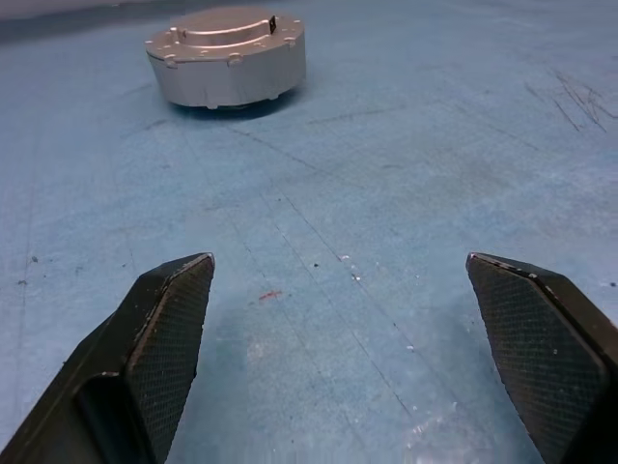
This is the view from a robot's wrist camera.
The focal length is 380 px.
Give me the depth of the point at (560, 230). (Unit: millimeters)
Around 137 millimetres
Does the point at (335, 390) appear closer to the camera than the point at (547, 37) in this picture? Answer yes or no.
Yes
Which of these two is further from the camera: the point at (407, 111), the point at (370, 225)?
The point at (407, 111)
